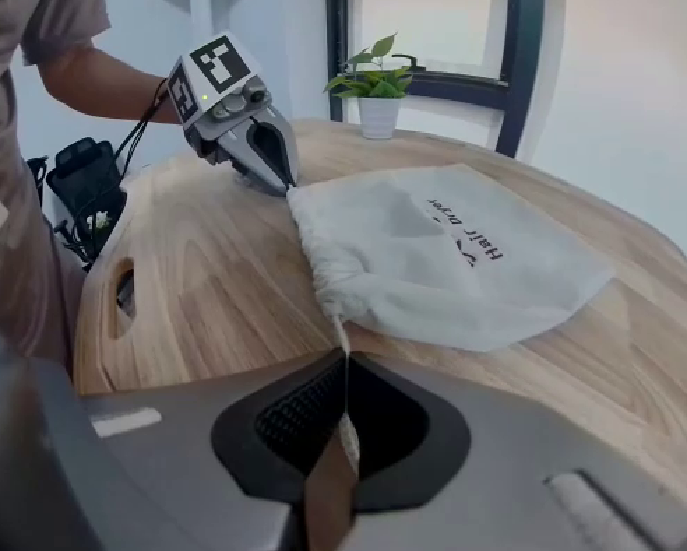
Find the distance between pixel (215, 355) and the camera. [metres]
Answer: Pixel (215, 355) sits about 0.118m away.
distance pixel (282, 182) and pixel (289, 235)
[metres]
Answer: 0.088m or so.
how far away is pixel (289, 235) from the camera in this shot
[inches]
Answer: That's 7.7in.
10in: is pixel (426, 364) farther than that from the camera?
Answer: no
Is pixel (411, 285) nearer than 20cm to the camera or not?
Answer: yes
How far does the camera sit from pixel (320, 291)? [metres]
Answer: The depth is 0.144m.
